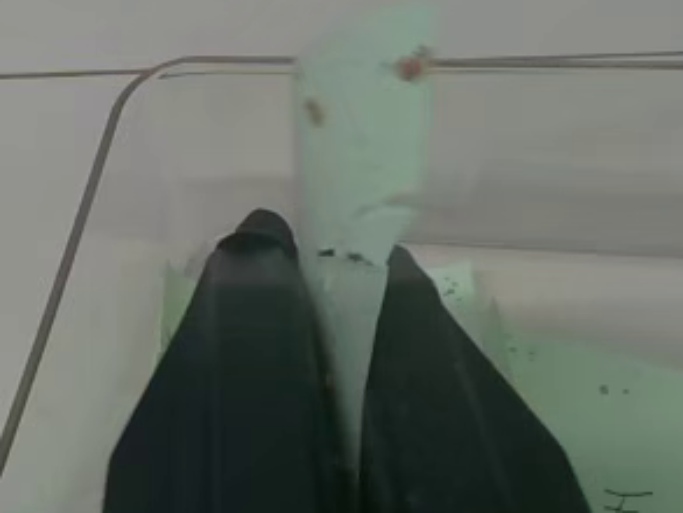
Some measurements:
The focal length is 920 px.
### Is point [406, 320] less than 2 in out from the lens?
no

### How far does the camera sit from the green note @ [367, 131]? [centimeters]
7.5 cm

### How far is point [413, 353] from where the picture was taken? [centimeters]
6.8 cm

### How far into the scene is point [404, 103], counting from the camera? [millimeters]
75 mm

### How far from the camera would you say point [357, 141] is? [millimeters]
75 mm

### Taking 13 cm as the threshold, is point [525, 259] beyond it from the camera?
yes

